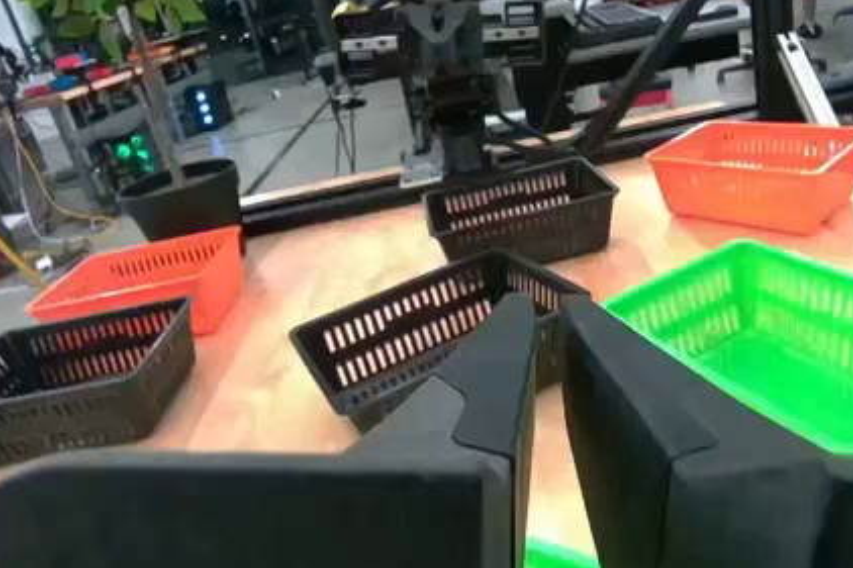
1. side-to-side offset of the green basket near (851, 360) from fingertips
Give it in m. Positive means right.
0.185
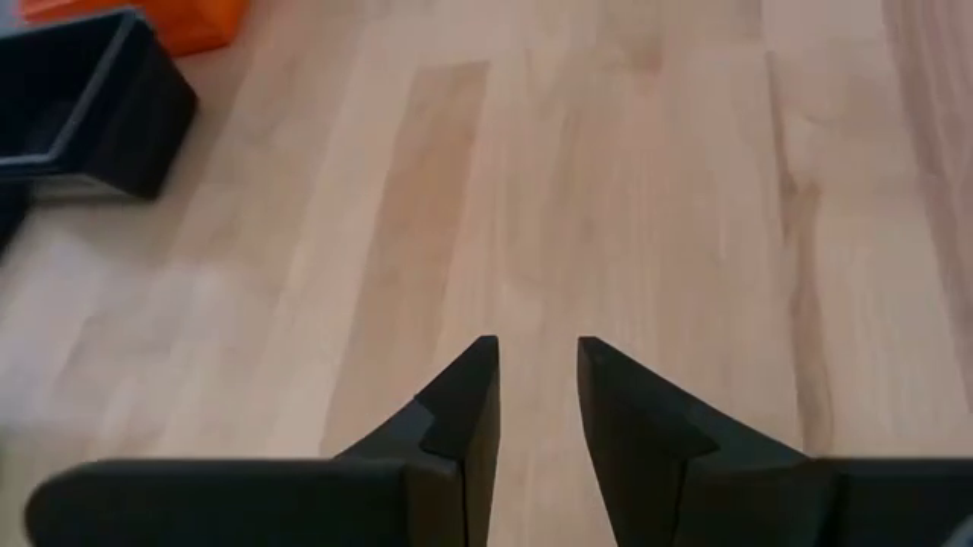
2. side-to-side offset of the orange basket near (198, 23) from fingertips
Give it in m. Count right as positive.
-0.222
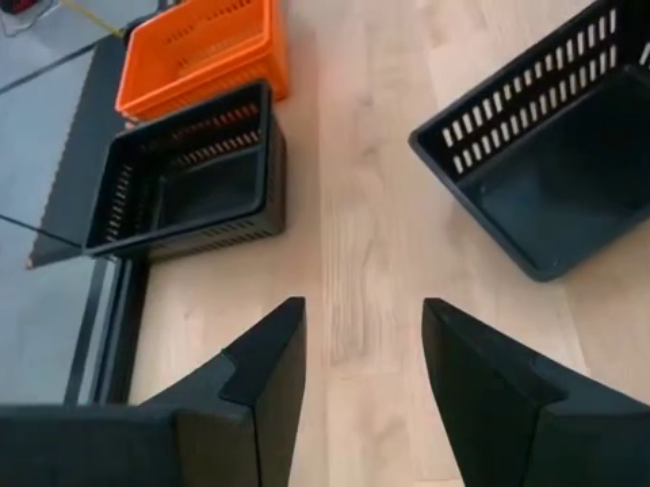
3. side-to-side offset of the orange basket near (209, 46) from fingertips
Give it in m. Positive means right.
-0.131
